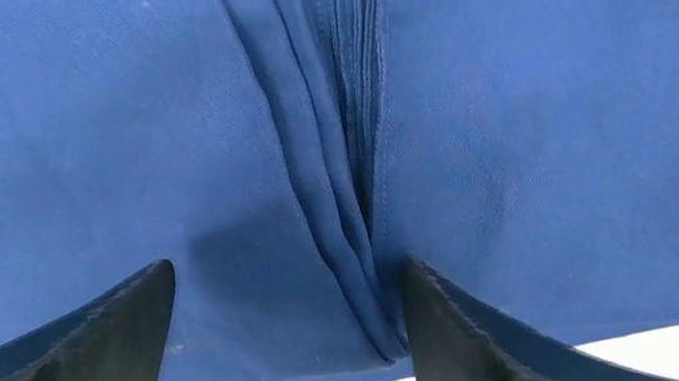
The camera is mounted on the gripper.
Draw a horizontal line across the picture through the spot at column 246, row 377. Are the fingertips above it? Yes.
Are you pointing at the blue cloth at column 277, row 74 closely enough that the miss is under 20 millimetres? No.
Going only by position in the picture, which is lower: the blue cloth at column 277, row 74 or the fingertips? The fingertips.
